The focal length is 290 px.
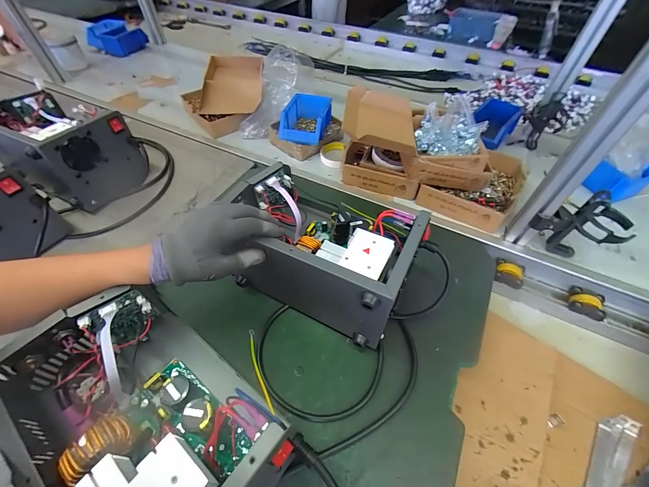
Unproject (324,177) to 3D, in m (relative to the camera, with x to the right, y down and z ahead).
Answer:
(0.000, -0.169, 0.739)

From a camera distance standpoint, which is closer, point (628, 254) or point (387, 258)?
point (387, 258)

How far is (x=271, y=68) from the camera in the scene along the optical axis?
0.864 m

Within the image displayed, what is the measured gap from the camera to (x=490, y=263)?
593 millimetres

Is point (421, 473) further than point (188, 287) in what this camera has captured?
No

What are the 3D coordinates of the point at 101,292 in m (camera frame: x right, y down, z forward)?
(-0.262, 0.057, 0.339)

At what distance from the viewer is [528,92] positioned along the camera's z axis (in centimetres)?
118.7

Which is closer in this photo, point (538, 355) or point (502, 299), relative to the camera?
point (538, 355)

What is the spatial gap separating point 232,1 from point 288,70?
119.7 centimetres

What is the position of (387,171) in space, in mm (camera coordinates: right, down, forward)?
(145, -164, 661)

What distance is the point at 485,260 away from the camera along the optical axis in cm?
59.2

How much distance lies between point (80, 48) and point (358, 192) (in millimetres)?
1297

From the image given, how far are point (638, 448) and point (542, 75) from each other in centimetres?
137.8

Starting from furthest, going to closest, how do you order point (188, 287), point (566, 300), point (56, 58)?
point (56, 58) > point (566, 300) > point (188, 287)

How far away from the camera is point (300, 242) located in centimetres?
40.9

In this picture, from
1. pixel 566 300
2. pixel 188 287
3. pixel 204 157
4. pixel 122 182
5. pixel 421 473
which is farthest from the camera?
pixel 204 157

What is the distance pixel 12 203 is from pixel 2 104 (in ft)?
1.044

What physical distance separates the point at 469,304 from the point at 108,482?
52.9 cm

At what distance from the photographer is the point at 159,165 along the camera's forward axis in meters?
0.759

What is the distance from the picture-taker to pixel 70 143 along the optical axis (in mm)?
568

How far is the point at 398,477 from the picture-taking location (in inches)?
14.25

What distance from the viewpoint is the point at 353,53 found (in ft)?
4.856

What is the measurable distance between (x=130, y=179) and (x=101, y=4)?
5.680 feet
